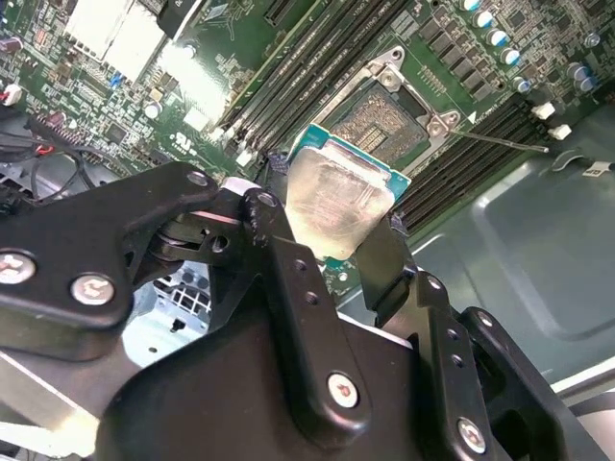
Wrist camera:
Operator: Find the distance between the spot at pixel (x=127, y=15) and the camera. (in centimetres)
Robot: I'd say 20.9 centimetres.
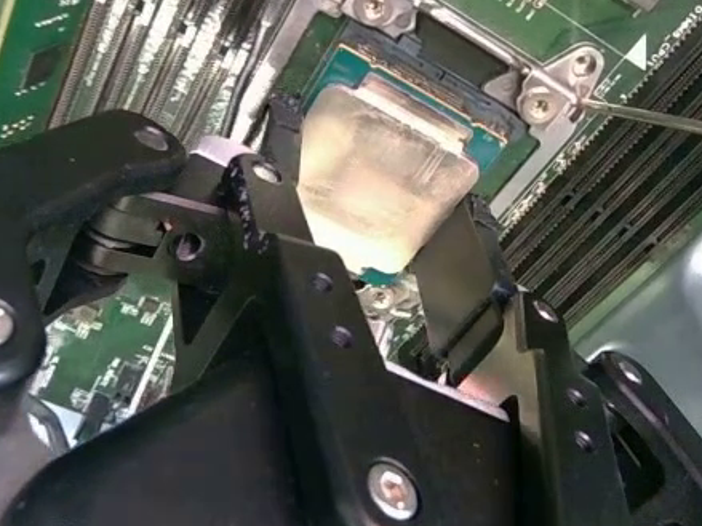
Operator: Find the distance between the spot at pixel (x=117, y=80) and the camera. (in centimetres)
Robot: I'd say 14.7 centimetres.
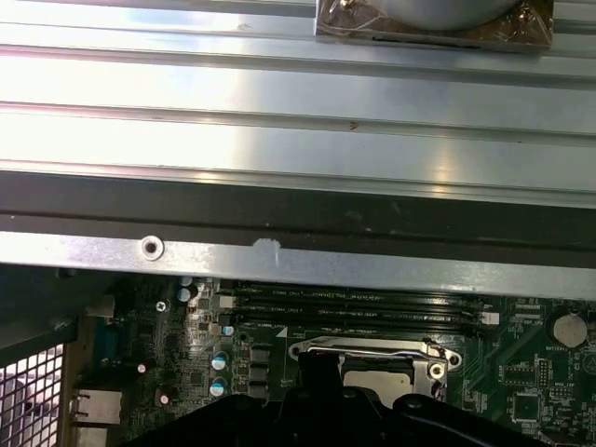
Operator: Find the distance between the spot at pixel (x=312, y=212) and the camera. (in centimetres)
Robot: I'd say 7.2 centimetres.
